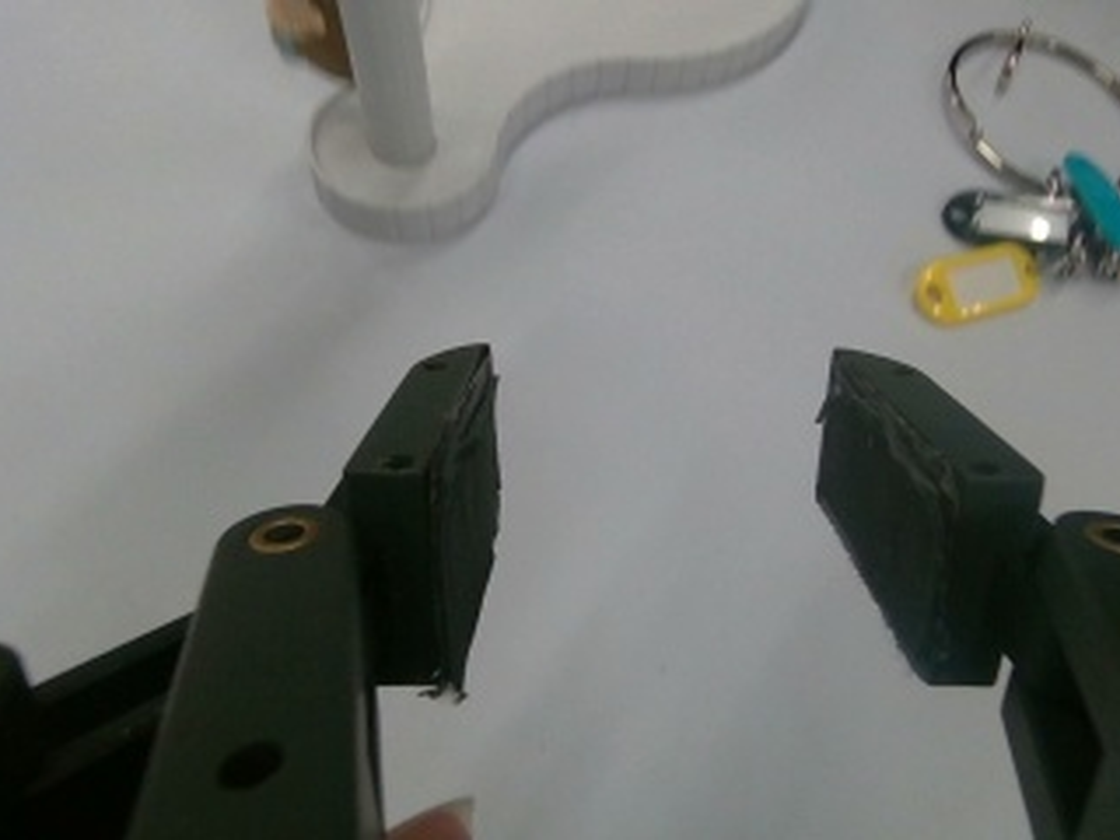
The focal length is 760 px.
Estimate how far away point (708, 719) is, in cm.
18.9
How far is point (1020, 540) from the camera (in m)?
0.077
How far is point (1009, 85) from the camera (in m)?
0.300
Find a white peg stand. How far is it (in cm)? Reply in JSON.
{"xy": [418, 134], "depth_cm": 22.7}
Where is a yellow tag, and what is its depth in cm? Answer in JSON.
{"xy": [981, 281], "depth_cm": 25.0}
